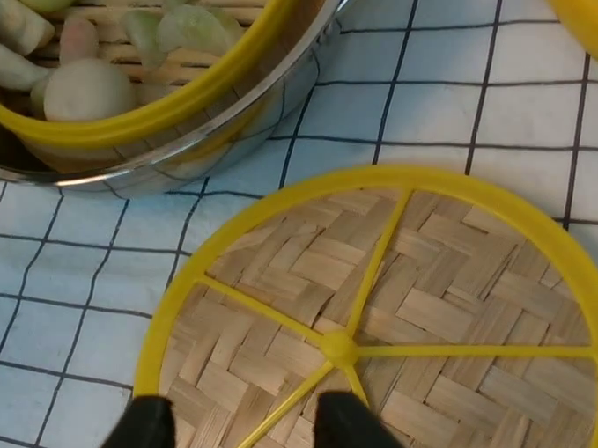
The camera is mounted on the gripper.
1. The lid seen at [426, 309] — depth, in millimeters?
358 mm
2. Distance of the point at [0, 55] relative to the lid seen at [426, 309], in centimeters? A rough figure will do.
29 cm
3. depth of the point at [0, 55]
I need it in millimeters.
462 mm
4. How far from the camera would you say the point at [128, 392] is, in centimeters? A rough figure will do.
40 cm
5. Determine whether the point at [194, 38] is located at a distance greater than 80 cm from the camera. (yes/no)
No
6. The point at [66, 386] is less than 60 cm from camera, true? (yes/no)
Yes
